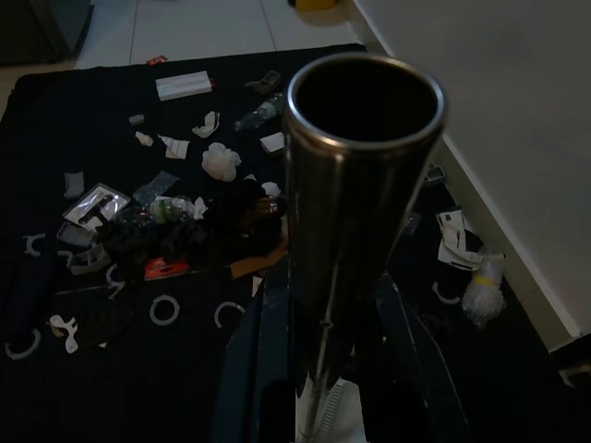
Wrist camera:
Input: Pick the nearer of the surface at (419, 352) and the surface at (557, 316).
[A] the surface at (419, 352)
[B] the surface at (557, 316)
Output: [A]
Input: the camera and the surface at (491, 164) more than 200 cm apart?
[A] No
[B] Yes
Output: [A]
Input: I want to know how far the surface at (509, 224) is from the camera.
[A] 80.0 cm
[B] 161.2 cm
[C] 113.6 cm
Output: [A]
Input: Depth estimate for the surface at (145, 147), please.
[A] 176.2 cm
[B] 289.9 cm
[C] 107.0 cm
Output: [C]
Input: I'm trying to tell which is farther from the camera, the surface at (381, 303) or the surface at (501, 320).
[A] the surface at (501, 320)
[B] the surface at (381, 303)
Output: [A]
Input: how far the surface at (509, 224) from the surface at (145, 147)
[A] 29.1 cm
[B] 52.8 cm
[C] 16.0 cm
[D] 96.0 cm
Output: [D]
